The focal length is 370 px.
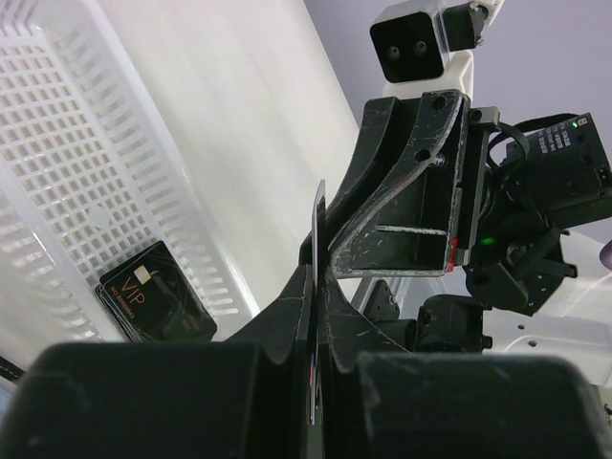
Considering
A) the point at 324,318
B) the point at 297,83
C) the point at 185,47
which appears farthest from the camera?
the point at 297,83

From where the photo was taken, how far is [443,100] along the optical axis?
20.5cm

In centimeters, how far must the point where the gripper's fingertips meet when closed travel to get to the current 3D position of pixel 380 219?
5.4

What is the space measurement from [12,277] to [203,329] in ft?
0.417

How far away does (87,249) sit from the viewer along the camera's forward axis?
0.777 feet

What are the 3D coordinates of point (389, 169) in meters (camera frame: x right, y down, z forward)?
(0.044, -0.033, 0.207)

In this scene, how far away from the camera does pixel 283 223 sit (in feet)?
1.328

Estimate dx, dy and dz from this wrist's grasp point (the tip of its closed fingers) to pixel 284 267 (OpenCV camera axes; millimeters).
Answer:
(-29, 20, 244)

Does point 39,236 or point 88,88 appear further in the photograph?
point 88,88

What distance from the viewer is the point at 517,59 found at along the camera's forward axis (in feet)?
1.658

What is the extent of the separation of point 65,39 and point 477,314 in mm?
441

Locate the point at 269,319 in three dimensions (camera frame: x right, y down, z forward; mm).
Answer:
(-10, 22, 92)

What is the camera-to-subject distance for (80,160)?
0.243 m

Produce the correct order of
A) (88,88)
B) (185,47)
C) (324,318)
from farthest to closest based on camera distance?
1. (185,47)
2. (88,88)
3. (324,318)

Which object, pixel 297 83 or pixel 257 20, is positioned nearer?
pixel 257 20

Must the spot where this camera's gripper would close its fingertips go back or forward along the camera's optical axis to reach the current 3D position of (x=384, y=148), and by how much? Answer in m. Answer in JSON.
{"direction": "forward", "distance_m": 0.062}

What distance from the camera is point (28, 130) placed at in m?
0.221

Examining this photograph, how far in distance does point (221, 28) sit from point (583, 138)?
13.19 inches

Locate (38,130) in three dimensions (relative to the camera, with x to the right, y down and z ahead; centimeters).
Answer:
(-16.6, -6.1, 22.6)

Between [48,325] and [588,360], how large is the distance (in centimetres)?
44.3

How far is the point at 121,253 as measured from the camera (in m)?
0.254

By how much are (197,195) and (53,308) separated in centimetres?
11.3

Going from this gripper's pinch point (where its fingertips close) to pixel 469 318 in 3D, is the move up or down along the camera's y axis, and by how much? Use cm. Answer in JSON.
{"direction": "down", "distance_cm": 7.8}

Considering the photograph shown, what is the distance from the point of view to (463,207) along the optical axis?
212 millimetres

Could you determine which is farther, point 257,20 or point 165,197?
point 257,20

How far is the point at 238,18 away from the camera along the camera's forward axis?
0.402 m

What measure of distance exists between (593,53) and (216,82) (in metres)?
0.470
